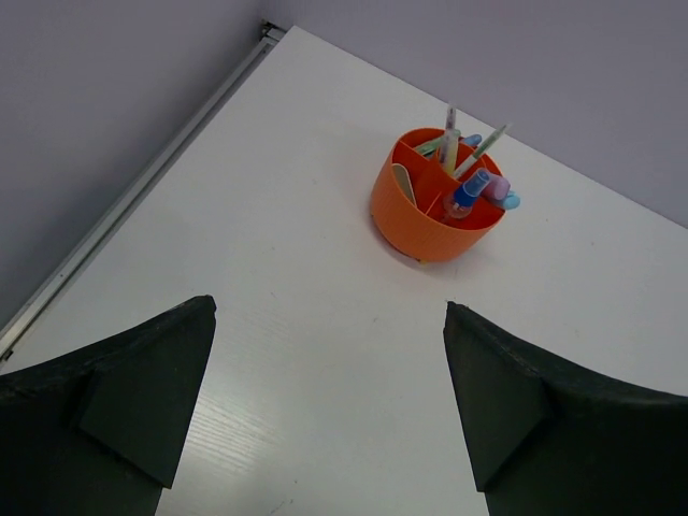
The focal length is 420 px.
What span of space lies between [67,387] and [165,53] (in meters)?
0.48

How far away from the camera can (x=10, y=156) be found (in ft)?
1.05

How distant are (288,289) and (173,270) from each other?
0.12 m

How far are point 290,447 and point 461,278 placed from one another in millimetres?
289

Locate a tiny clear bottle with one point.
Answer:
(467, 197)

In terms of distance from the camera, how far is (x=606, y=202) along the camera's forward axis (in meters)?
0.70

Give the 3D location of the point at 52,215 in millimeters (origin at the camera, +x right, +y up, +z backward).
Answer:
(-274, 44, -393)

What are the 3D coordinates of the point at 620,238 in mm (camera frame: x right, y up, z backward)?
(440, 38, -665)

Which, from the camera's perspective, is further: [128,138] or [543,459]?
[128,138]

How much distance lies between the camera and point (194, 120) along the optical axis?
548 mm

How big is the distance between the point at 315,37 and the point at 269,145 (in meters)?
0.26

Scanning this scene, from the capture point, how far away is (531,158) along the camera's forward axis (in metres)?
0.69

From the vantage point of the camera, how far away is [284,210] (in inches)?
20.07

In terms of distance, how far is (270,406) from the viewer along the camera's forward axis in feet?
1.31

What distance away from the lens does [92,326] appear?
0.39 meters

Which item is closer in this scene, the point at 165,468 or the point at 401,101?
the point at 165,468

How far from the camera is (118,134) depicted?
0.44 m
